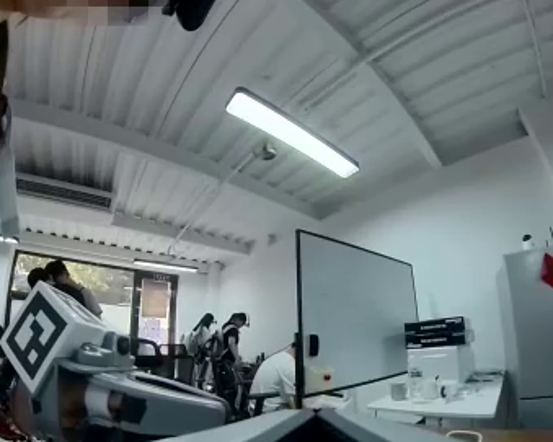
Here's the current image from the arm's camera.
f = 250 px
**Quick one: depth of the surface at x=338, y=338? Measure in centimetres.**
The surface at x=338, y=338 sits about 119.4 centimetres away.

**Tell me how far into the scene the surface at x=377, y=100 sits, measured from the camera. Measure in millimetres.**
Approximately 1941 millimetres.

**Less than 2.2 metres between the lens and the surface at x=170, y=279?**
nope

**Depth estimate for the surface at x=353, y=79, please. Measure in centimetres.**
Maybe 180.1 centimetres.

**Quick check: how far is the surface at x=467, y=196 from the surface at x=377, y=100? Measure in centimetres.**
The distance is about 117.4 centimetres.

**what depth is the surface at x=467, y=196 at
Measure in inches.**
Its depth is about 74.9 inches.

